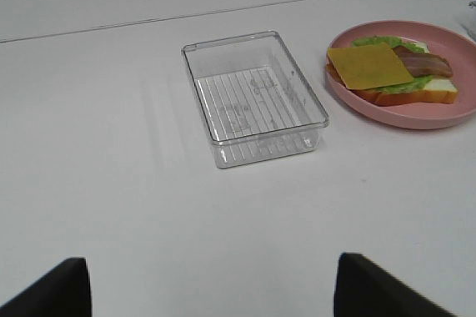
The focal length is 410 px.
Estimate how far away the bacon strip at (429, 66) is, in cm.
50.3
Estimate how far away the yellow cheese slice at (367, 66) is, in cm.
53.0
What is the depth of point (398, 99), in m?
0.517
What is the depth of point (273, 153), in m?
0.476
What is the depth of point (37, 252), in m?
0.407
